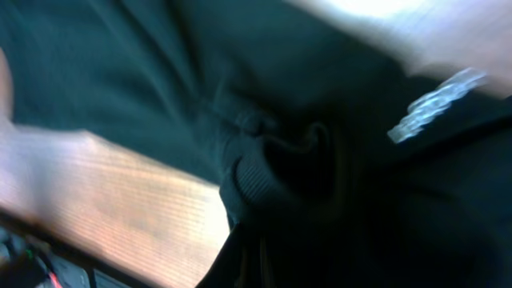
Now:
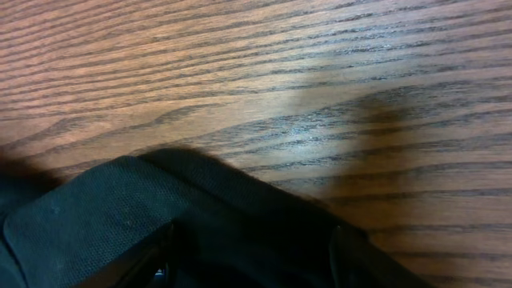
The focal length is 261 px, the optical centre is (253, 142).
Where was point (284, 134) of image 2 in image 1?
out of view
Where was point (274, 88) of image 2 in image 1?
out of view
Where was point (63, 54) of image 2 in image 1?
out of view
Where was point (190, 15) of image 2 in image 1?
out of view
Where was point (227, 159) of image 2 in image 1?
out of view
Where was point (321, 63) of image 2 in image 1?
out of view
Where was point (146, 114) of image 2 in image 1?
out of view
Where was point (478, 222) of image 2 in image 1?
out of view
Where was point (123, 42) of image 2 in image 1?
out of view
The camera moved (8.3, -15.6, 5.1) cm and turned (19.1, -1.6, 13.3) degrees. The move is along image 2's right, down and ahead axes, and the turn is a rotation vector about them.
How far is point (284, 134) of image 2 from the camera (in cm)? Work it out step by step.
In image 1: out of view, so can't triangulate
Depth ~ 10.4 cm
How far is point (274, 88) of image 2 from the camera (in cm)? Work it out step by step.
In image 1: out of view, so can't triangulate
Depth ~ 10.3 cm
